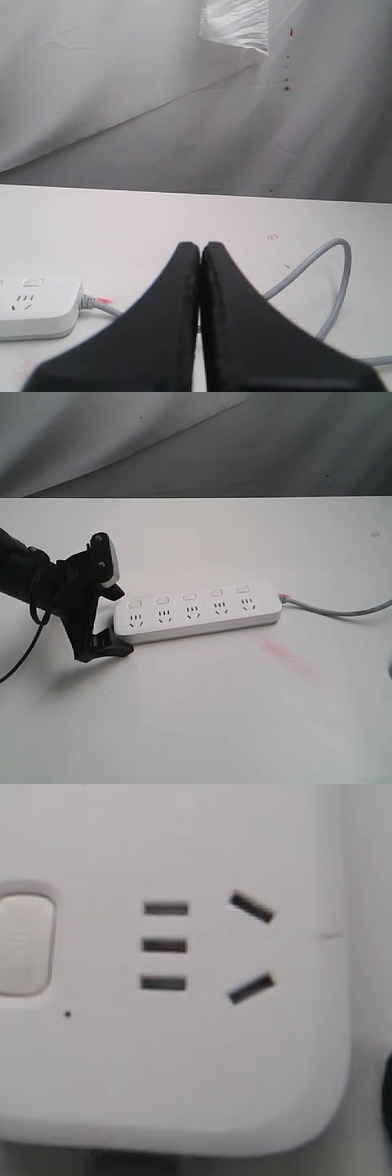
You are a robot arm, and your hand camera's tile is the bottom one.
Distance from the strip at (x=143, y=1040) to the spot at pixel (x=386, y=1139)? 5.6 centimetres
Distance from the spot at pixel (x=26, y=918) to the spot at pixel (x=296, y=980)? 4.7 centimetres
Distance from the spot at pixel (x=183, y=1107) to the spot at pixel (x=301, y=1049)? 2.1 centimetres
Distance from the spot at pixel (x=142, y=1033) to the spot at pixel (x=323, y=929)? 3.5 centimetres
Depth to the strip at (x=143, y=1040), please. 11.1 centimetres
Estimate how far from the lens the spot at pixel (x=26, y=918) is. 11.5 centimetres
